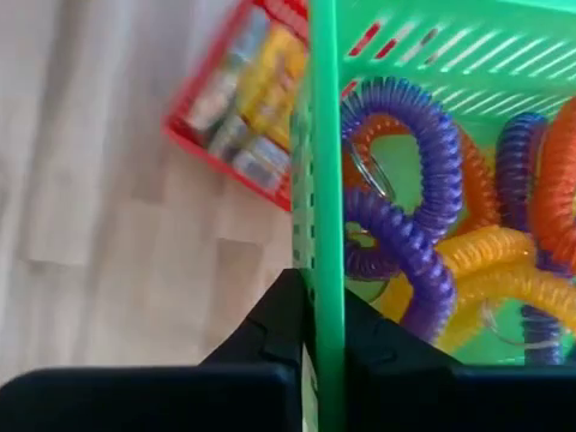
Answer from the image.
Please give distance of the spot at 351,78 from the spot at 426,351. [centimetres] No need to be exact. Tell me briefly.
The straight-line distance between the spot at 351,78 and the spot at 426,351 is 11 centimetres.

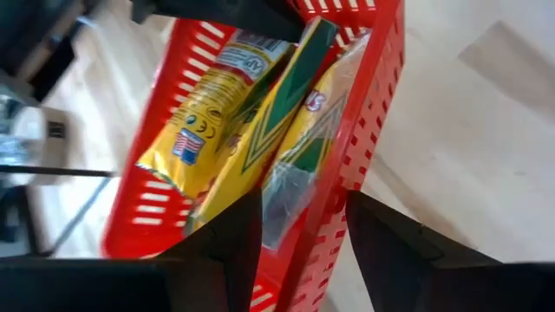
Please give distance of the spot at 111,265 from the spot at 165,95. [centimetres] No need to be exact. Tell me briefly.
The straight-line distance between the spot at 111,265 and the spot at 165,95 is 16 centimetres.

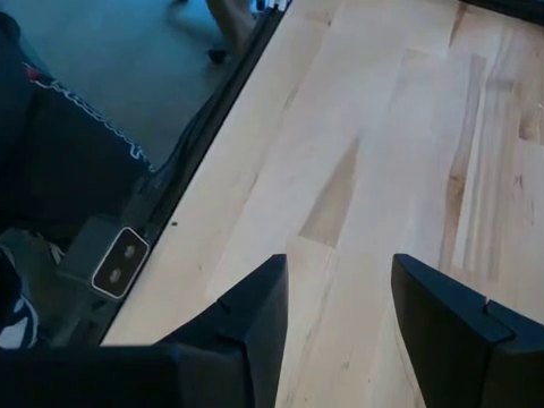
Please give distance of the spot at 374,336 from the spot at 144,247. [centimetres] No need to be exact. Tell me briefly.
The straight-line distance between the spot at 374,336 and the spot at 144,247 is 18 centimetres.

